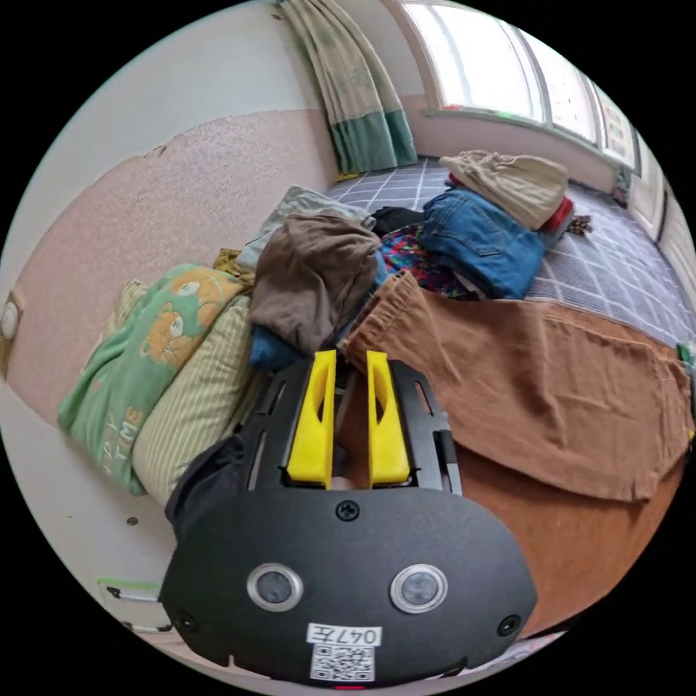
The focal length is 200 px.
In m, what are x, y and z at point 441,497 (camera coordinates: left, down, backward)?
(-0.028, 0.044, -0.049)

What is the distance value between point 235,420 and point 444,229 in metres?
0.78

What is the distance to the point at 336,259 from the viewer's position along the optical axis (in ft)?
1.34

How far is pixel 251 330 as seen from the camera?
1.622 ft

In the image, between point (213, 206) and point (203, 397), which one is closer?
point (203, 397)

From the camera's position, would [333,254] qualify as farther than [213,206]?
No

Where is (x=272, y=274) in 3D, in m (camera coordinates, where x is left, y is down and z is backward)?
(0.192, -0.195, -0.466)

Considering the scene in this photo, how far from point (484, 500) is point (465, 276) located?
20.71 inches

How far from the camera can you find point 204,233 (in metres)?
0.76

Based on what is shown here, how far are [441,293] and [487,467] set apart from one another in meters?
0.44

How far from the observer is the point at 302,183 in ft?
4.34

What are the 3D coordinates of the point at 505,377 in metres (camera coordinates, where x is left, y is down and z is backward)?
(-0.357, 0.056, -0.386)

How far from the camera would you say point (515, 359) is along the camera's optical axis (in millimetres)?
391

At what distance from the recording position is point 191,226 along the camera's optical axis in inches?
27.00

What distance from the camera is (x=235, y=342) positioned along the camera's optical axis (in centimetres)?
47.2

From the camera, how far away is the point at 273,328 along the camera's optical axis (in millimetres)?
393

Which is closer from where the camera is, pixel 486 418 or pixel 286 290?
pixel 486 418

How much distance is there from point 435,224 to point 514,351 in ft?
1.39

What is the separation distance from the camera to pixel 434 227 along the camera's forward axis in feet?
1.69

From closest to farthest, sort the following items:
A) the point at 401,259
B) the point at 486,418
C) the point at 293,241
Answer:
the point at 486,418 < the point at 293,241 < the point at 401,259

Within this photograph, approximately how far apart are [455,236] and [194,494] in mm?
878

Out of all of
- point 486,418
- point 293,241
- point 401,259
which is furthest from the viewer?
point 401,259

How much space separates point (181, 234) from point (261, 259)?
639mm
